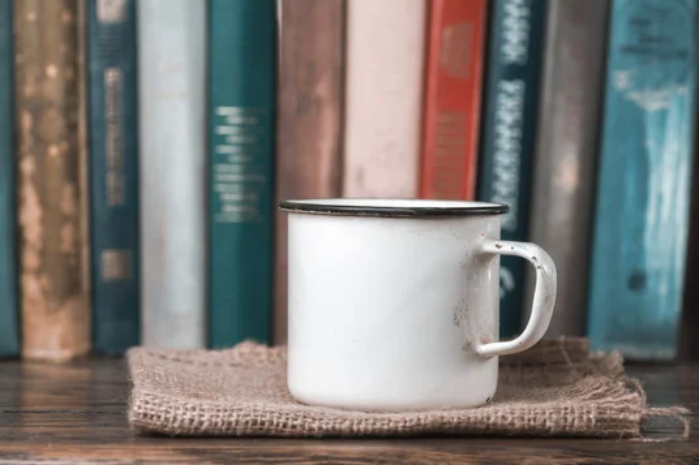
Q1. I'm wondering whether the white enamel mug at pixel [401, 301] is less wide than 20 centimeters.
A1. Yes.

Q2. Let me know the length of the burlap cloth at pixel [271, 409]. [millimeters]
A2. ~220 millimeters.

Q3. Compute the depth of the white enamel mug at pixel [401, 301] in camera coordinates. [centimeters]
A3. ~52.3 centimeters.

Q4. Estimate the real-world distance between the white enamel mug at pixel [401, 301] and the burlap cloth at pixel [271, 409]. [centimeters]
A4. ~6.5 centimeters.

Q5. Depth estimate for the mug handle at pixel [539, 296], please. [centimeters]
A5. ~52.3 centimeters.

